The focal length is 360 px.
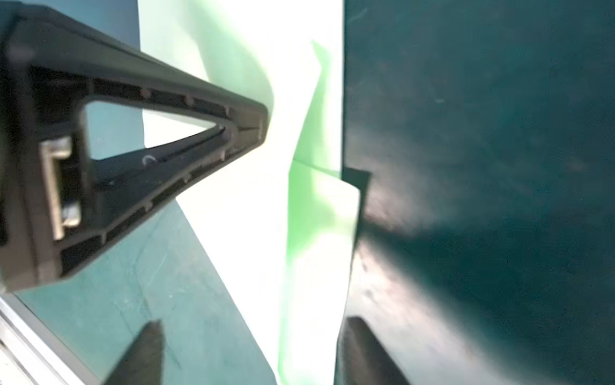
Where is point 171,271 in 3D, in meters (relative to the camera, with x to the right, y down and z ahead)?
(-0.067, 0.036, 0.174)

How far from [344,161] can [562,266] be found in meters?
0.06

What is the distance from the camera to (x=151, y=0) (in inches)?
5.55

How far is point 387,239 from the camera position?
0.409 feet

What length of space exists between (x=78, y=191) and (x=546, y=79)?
123 mm

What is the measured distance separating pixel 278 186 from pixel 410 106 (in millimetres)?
53

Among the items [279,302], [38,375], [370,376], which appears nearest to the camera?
[370,376]

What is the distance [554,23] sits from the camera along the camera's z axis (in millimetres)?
94

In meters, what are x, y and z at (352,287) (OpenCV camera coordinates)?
(0.014, 0.029, 0.134)

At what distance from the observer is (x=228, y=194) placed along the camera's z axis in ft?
0.48

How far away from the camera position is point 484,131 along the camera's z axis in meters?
0.11

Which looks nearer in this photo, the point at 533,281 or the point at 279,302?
the point at 533,281

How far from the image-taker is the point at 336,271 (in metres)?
0.14

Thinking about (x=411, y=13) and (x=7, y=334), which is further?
(x=7, y=334)

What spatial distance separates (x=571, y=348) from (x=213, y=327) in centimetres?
12.6

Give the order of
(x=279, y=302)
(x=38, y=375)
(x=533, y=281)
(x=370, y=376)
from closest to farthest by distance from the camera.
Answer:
1. (x=370, y=376)
2. (x=533, y=281)
3. (x=279, y=302)
4. (x=38, y=375)

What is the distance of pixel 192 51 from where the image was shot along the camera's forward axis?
0.14 meters

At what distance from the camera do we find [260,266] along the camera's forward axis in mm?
149

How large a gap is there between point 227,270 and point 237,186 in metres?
0.04

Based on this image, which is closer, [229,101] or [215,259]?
[229,101]

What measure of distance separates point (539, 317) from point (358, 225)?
0.05m

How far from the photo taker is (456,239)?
116 mm

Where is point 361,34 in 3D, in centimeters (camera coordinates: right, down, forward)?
(1.6, -4.6, 11.1)
